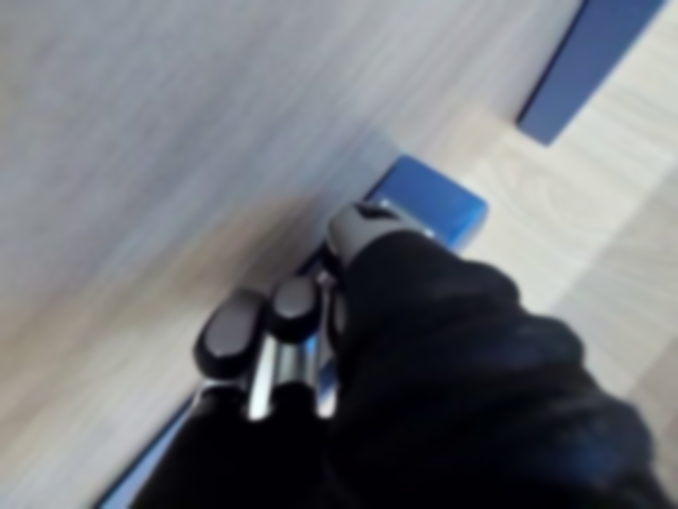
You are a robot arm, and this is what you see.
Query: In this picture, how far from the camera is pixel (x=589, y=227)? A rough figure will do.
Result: 35 cm
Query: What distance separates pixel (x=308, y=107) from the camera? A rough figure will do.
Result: 10 cm
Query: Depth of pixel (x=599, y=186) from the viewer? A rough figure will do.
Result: 36 cm
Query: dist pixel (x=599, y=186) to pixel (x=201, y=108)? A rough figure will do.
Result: 43 cm
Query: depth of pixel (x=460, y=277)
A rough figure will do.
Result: 7 cm
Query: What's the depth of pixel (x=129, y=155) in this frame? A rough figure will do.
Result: 7 cm
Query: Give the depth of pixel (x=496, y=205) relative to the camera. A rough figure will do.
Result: 38 cm
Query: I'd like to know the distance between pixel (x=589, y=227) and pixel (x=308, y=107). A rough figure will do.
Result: 38 cm
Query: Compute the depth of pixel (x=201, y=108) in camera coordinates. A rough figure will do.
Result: 7 cm
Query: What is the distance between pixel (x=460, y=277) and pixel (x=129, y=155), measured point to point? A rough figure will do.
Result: 8 cm
